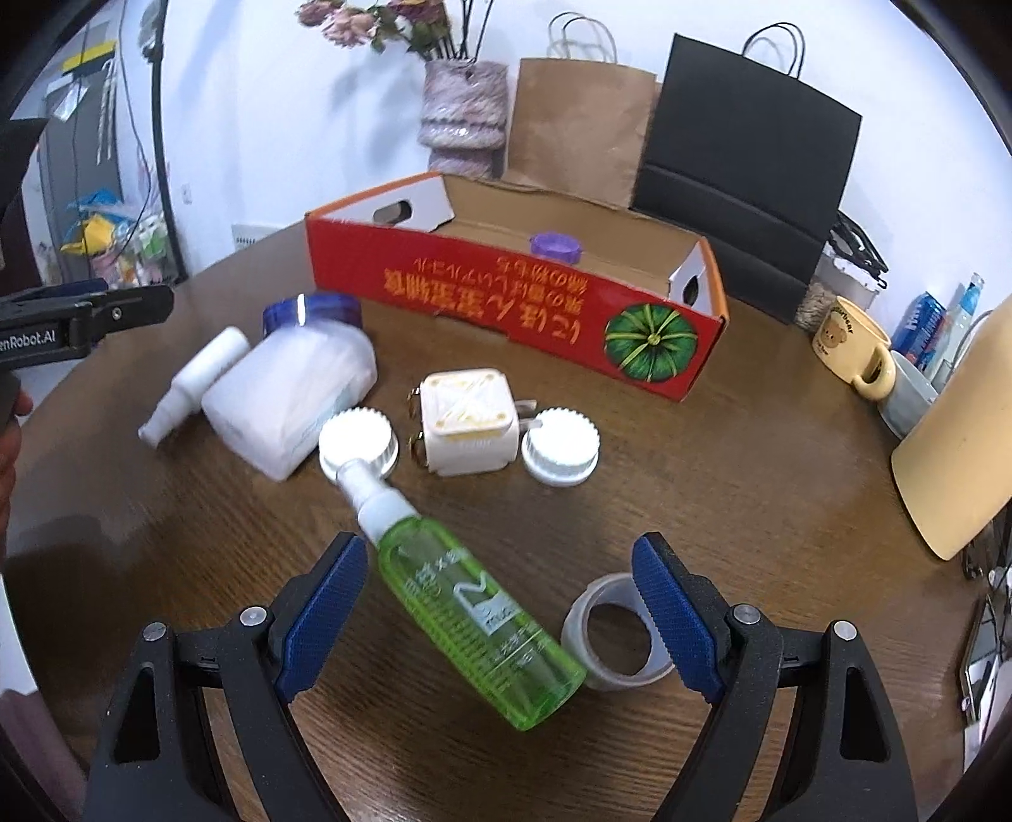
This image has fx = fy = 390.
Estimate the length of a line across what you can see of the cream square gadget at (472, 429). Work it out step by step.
True size ≈ 5.1 cm
Edges: (468, 370), (476, 472)
Apparent size = √((476 - 468)² + (472 - 370)²) = 102 px
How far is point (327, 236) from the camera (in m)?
0.263
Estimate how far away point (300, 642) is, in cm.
6.5
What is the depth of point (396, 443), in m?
0.190
